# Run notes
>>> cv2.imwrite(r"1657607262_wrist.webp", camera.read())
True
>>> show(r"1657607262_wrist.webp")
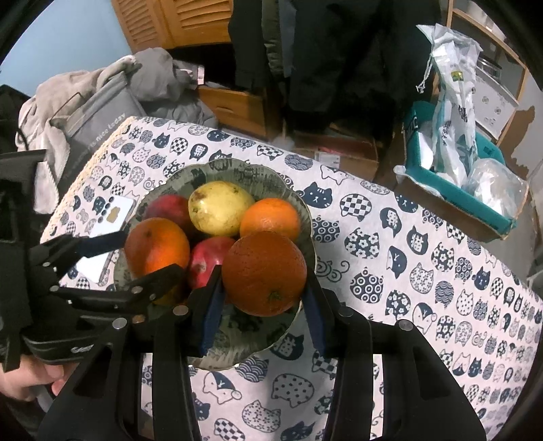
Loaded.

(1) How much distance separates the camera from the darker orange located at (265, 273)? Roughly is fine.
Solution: 89 mm.
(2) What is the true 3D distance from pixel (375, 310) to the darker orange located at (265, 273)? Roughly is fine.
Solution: 165 mm.
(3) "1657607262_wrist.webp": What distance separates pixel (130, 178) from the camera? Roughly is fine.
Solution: 338 mm.
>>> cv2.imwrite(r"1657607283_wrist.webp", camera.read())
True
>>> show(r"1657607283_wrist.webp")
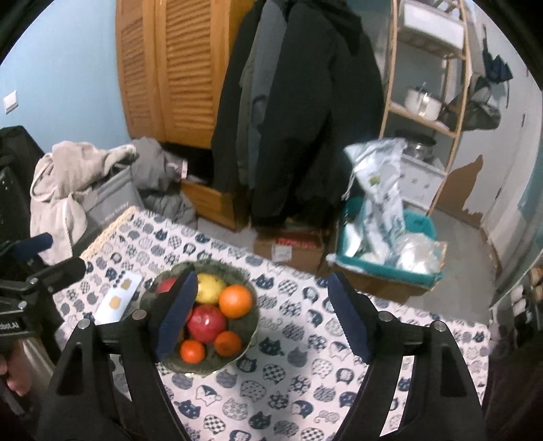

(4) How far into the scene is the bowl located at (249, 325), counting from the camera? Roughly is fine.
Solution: 343 mm.
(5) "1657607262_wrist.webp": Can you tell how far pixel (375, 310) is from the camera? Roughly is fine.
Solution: 181 mm.
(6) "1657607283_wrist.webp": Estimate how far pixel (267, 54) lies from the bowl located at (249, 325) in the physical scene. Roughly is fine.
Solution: 637 mm.
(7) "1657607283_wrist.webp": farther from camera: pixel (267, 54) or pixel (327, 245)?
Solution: Pixel (327, 245).
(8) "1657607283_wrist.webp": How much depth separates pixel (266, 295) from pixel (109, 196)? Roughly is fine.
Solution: 114 mm.
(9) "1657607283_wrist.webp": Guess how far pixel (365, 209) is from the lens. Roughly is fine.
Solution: 524 mm.
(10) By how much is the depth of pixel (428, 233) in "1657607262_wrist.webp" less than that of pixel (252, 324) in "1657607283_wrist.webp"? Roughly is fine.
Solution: 129 mm.
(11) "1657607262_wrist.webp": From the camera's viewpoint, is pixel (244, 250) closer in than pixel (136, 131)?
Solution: Yep.
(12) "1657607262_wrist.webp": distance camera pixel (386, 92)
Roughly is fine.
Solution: 347 mm.
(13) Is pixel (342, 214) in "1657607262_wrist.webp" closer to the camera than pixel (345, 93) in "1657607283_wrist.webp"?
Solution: Yep.
